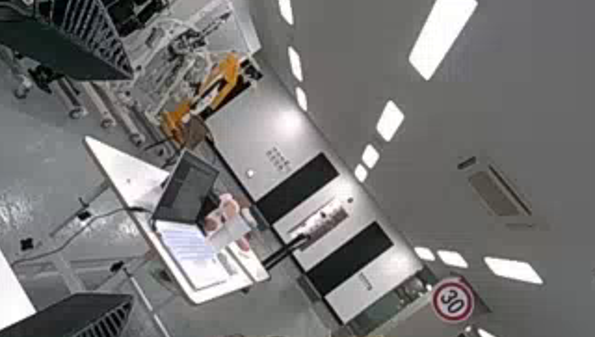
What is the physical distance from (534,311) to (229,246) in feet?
17.516

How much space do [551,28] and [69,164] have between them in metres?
3.077

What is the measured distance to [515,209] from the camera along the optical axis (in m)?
3.982

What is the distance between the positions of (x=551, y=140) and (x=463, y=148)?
1.230 metres

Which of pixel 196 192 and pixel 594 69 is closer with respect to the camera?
pixel 196 192

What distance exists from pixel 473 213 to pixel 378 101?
6.028ft

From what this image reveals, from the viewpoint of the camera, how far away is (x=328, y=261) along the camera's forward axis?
8.966m

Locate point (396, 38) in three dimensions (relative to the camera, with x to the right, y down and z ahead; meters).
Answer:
(0.922, -1.213, 3.860)

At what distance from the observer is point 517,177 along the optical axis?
143.69 inches

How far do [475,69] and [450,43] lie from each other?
31.4cm

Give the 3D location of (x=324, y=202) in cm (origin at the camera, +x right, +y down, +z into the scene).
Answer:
(56.7, 72.8, 872.5)

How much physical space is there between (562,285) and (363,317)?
18.241ft

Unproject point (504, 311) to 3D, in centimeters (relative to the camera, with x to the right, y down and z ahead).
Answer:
(339.4, 235.7, 666.8)

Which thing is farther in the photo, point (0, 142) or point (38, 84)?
point (38, 84)

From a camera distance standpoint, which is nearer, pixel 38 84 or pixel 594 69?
pixel 594 69

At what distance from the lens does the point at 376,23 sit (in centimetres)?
400.5

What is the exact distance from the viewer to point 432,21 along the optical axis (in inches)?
119.81

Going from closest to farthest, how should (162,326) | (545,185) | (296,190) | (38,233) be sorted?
(38,233) < (162,326) < (545,185) < (296,190)

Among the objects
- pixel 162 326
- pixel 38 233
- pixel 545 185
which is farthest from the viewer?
pixel 545 185

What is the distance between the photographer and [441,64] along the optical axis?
3.545m

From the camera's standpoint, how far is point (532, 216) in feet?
12.611

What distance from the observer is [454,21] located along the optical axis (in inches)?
111.61

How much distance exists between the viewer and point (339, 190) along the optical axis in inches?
344.59
